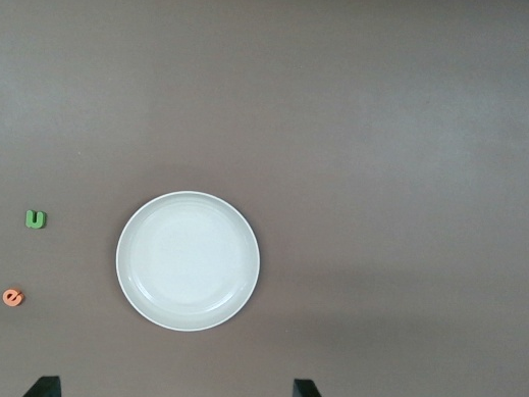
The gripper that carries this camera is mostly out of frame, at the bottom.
So how far away from us is the plate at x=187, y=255 in this picture?
(a) 32.8 cm
(b) 97.0 cm
(c) 56.4 cm
-> c
